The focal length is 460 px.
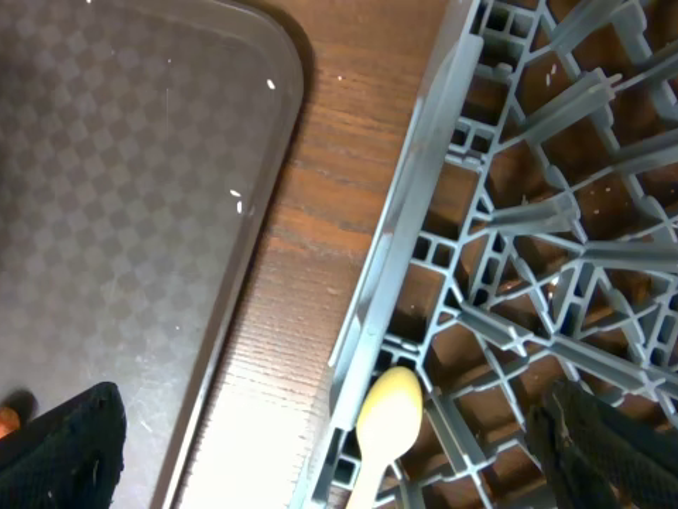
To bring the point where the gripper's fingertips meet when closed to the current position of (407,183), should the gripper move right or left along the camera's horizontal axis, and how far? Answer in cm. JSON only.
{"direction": "right", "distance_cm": 3.1}

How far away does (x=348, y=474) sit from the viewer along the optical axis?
260 millimetres

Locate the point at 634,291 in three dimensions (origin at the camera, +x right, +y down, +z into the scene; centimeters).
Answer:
(16.5, 2.1, 25.9)

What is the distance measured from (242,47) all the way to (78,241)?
6.16 inches

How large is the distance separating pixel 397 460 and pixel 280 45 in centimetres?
25.2

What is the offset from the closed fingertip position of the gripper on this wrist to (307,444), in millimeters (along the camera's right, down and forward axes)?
(-16, 81, 184)

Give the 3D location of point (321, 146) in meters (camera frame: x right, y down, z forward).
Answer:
(-0.011, -0.065, 0.275)

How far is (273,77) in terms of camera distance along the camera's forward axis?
0.273 metres

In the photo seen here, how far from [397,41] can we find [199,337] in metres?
0.214

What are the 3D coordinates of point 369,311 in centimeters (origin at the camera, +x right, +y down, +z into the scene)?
(1.1, 2.2, 17.4)

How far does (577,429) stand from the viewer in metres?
0.078

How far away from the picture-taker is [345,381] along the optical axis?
176 millimetres

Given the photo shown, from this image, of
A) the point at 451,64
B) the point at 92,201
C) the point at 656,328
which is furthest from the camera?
the point at 92,201

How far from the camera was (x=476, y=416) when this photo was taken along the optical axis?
0.889 ft

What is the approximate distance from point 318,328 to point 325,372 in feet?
0.089

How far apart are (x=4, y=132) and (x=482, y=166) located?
0.958 ft

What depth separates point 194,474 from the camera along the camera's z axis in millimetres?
282

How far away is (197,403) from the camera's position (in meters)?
0.277

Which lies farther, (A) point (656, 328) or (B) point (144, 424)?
(B) point (144, 424)

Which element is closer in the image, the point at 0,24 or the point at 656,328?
the point at 656,328

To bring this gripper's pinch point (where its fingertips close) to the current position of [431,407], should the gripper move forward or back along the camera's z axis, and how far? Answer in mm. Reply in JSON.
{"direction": "forward", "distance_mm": 157}

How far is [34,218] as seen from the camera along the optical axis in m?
0.279

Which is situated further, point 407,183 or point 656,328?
point 656,328

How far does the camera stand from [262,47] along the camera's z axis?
0.891ft

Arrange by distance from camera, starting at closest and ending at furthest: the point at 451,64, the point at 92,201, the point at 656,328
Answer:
1. the point at 451,64
2. the point at 656,328
3. the point at 92,201

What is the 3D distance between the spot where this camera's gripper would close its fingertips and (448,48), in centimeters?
16.0

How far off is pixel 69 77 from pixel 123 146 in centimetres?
5.6
